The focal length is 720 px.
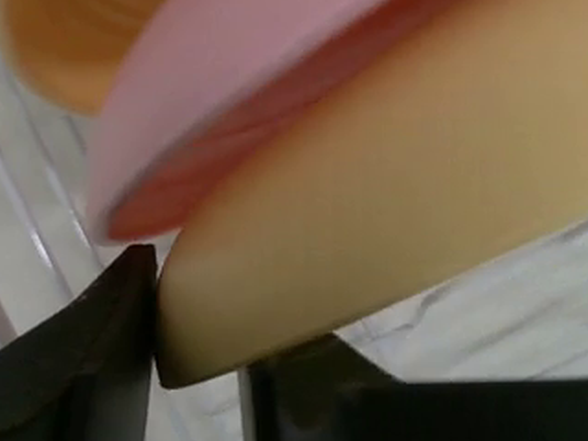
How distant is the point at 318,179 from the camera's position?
8.8 cm

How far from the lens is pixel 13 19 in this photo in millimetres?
120

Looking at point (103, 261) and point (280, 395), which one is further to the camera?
point (103, 261)

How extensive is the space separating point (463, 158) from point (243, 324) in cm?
3.8

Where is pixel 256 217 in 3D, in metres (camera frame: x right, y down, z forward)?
(-0.005, 0.000, 0.095)

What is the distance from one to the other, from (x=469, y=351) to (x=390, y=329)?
1.19 inches

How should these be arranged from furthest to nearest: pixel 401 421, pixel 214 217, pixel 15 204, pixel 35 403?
pixel 15 204 > pixel 214 217 > pixel 35 403 > pixel 401 421

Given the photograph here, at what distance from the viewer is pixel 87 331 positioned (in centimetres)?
9.7

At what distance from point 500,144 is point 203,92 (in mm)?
32

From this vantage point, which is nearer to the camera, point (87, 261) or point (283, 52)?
point (283, 52)

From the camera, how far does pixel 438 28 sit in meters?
0.082

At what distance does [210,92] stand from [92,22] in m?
0.077

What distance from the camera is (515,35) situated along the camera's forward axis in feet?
0.245

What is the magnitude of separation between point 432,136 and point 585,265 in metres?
0.217

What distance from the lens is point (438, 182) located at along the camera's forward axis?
0.078m

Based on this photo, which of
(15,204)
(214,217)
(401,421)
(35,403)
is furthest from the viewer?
(15,204)

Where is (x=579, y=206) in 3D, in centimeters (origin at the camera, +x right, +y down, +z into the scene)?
(2.7, -0.1, 7.2)

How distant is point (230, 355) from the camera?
0.328ft

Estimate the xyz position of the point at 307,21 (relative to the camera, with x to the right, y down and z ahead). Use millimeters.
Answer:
(1, -20, 72)

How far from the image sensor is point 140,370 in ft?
0.400

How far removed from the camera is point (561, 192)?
2.84 inches

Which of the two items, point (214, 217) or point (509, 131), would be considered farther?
point (214, 217)
